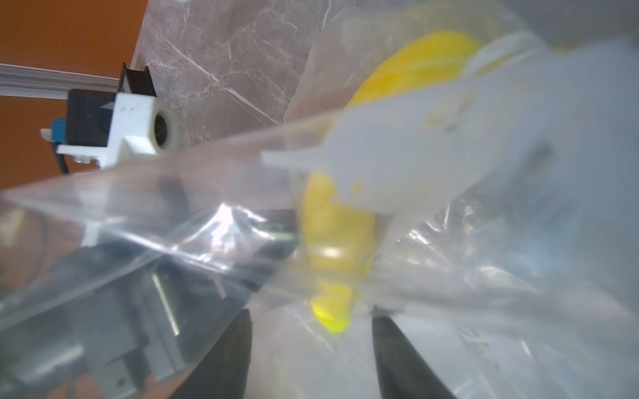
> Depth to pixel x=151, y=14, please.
It's about 39.4 cm away.
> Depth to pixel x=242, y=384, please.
It's about 8.5 cm away.
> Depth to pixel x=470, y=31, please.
It's about 12.7 cm away.
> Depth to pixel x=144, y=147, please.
It's about 13.8 cm away.
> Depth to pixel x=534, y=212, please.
It's about 12.4 cm away.
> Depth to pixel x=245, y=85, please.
It's about 26.4 cm away.
